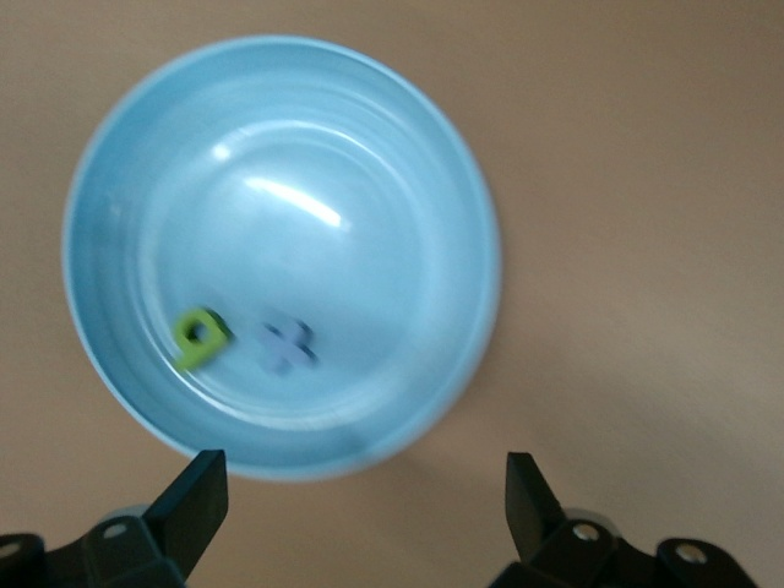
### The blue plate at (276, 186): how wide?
About 19.9 cm.

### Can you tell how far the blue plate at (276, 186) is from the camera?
About 23.1 cm.

